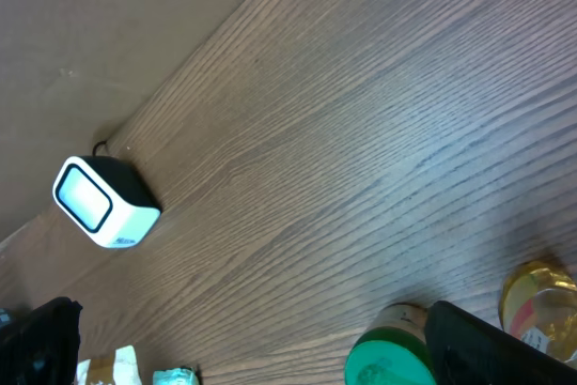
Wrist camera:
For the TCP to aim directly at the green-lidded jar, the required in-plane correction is 9 centimeters right and 14 centimeters down.
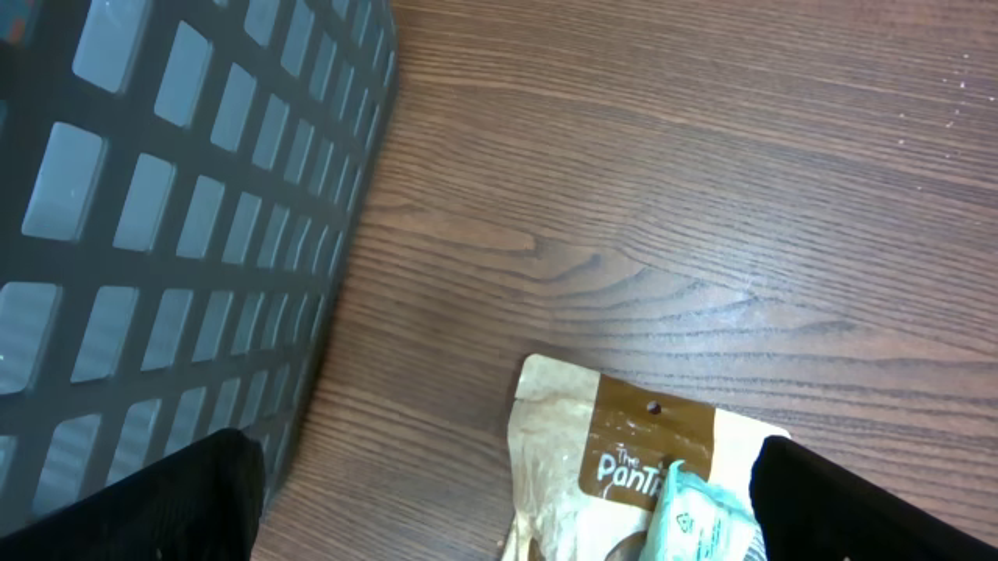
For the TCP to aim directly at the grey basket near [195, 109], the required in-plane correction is 9 centimeters left and 5 centimeters up.
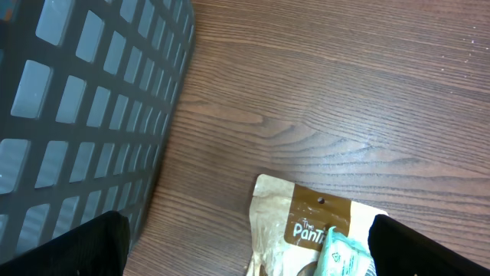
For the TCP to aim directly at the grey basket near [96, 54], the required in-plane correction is 9 centimeters left and 5 centimeters up.
